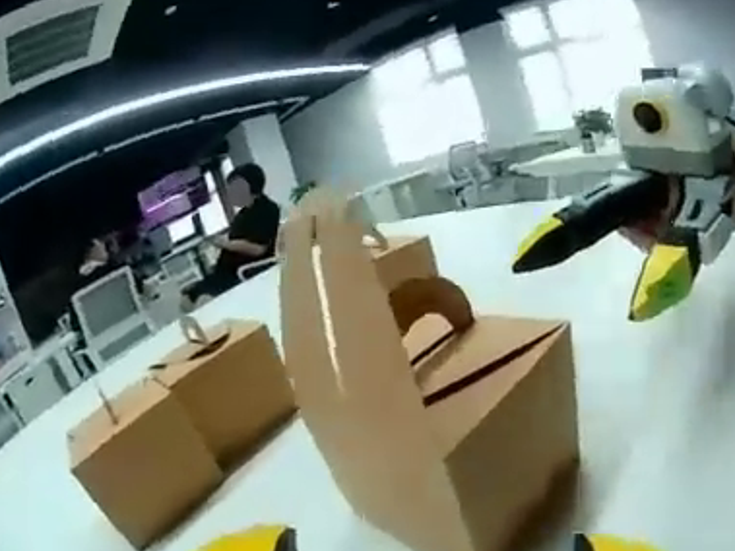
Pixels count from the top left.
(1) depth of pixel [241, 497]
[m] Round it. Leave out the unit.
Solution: 0.25
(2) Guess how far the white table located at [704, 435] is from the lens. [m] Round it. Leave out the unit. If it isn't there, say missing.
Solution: 0.16
